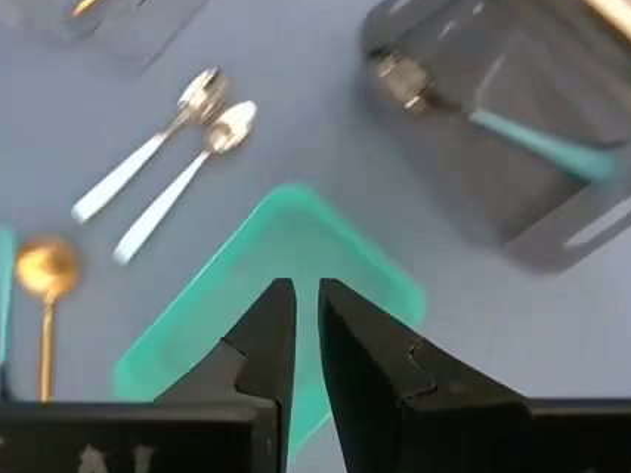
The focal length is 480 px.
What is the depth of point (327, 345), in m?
0.09
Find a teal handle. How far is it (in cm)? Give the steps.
Pixel: (588, 163)
Endpoints: (489, 129), (615, 172)
Size in pixels = √((615 - 489)² + (172 - 129)²) = 133 px
Physical size ≈ 9.4 cm
Distance = focal length × physical size / size in pixels = 480 × 9.4 / 133 = 33.9 cm
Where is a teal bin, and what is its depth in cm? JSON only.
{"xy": [296, 241], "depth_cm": 37.6}
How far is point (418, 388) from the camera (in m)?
0.06
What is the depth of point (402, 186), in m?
0.37
